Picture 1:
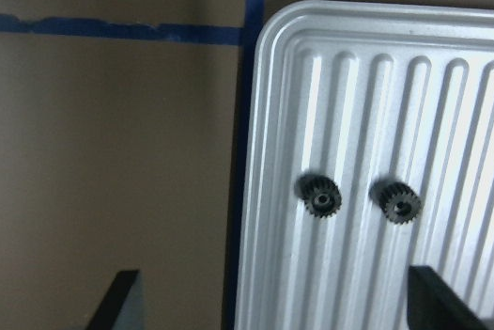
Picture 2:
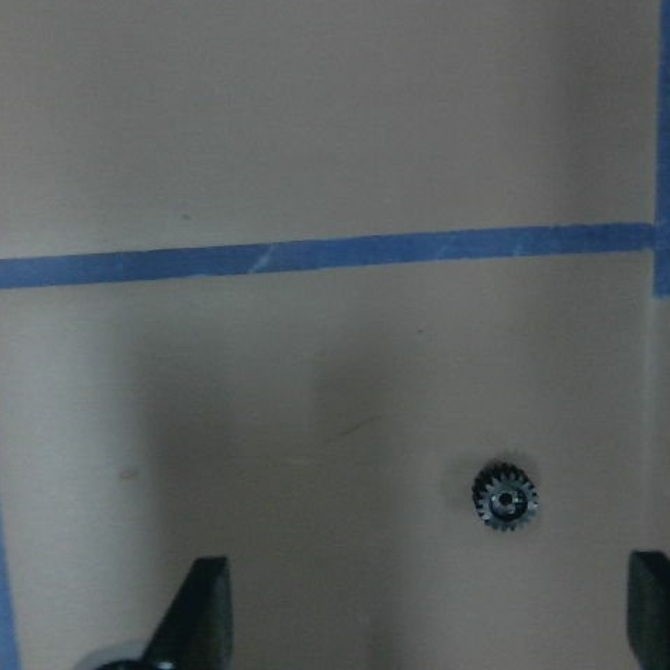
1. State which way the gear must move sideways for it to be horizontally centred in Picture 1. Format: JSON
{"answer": "left"}
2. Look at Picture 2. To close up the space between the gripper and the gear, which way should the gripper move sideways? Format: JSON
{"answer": "right"}
